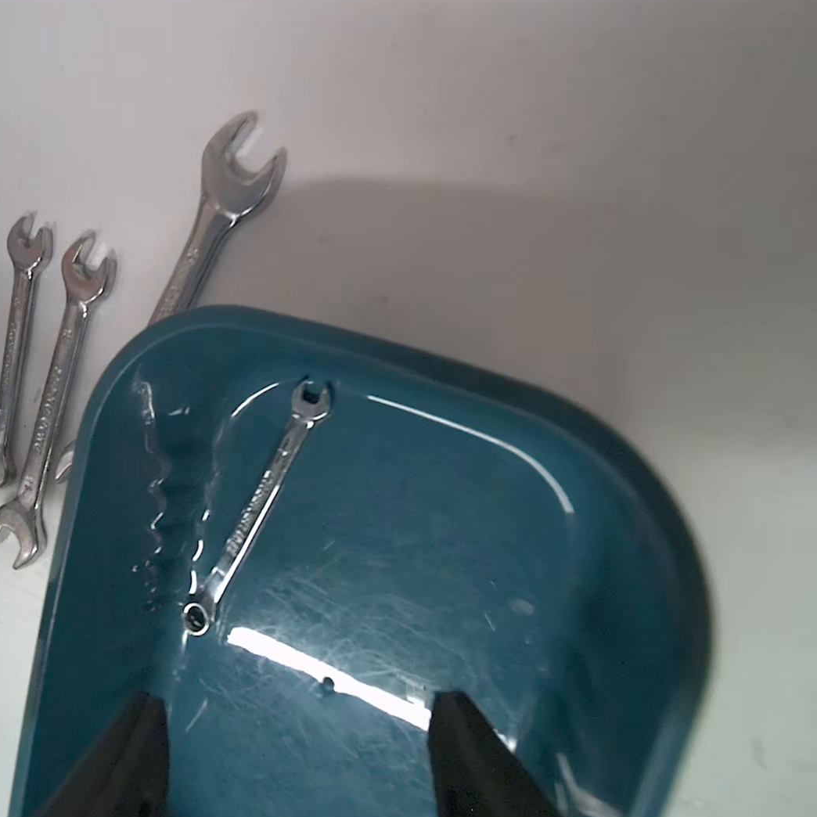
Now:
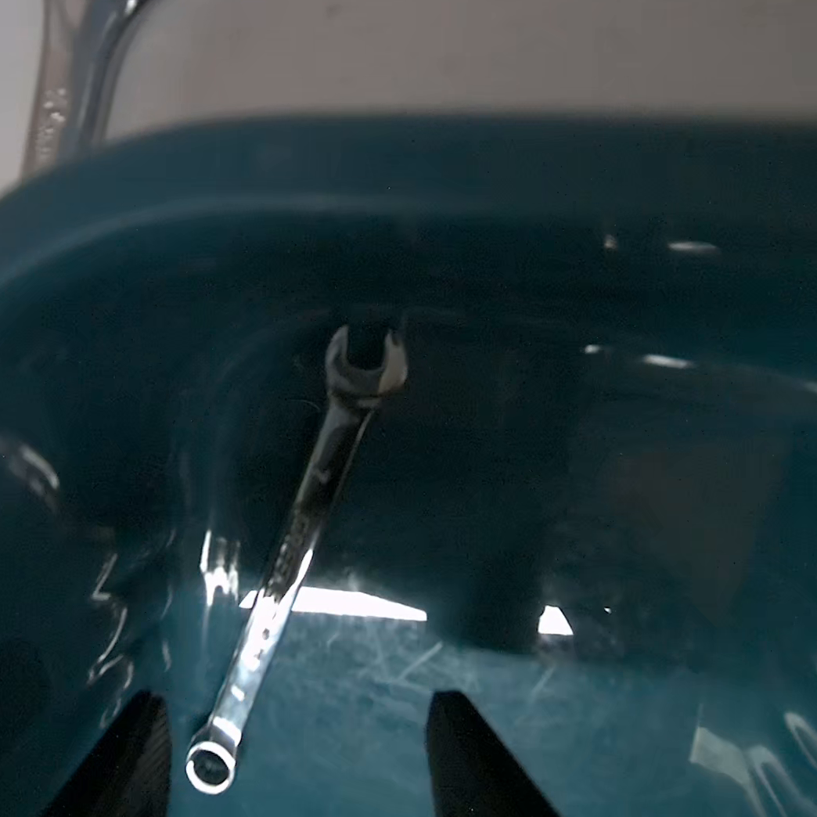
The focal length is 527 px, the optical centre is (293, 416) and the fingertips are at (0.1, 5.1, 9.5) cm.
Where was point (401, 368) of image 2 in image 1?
[326, 409]
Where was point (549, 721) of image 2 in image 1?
[383, 617]
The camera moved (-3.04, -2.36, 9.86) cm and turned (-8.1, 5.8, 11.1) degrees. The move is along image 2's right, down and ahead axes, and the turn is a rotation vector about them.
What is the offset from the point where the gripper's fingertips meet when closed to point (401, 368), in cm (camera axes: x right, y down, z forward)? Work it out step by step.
Match in image 1: (326, 409)
Lens distortion: small
Without the rotation = (326, 409) rotated by (8.1, -5.8, -11.1) degrees = (264, 333)
Parallax in x = 264 - 401 = -137 px
Pixels from centre = 264 - 293 = -29 px
Depth = (focal length × move right - pixels from centre × move ahead) / parallax = (527 × (-3.04) - (-29) × 9.86) / (-137) = (-1602.08 - (-285.94)) / (-137) = -1316.14 / (-137) = 9.6 cm
Right of the camera = (x - centre x) × depth / focal length = (401 - 293) × 9.6 / 527 = 2.0 cm
Down from the camera = (y - centre y) × depth / focal length = (368 - 416) × 9.6 / 527 = -0.9 cm
Offset = (right, down, depth) - fingertips = (2.0, -0.9, 9.6) - (0.1, 5.1, 9.5) = (1.9, -6.0, 0.1) cm
Would the fingertips close on that exact spot? no
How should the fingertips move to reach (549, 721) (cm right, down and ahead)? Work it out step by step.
Match in image 1: (383, 617)
Lens distortion: small
Without the rotation = (383, 617) rotated by (8.1, -5.8, -11.1) degrees = (355, 519)
Parallax in y = 519 - 721 = -202 px
Pixels from centre = 519 - 416 = 103 px
Depth = (focal length × move down - pixels from centre × move ahead) / parallax = (527 × (-2.36) - 103 × 9.86) / (-202) = (-1243.72 - 1015.58) / (-202) = -2259.3 / (-202) = 11.2 cm
Right of the camera ≈ 5.4 cm
Down from the camera ≈ 6.1 cm
Offset = (right, down, depth) - fingertips = (5.4, 6.1, 11.2) - (0.1, 5.1, 9.5) = (5.3, 1.0, 1.7) cm
Would the fingertips close on that exact spot? no
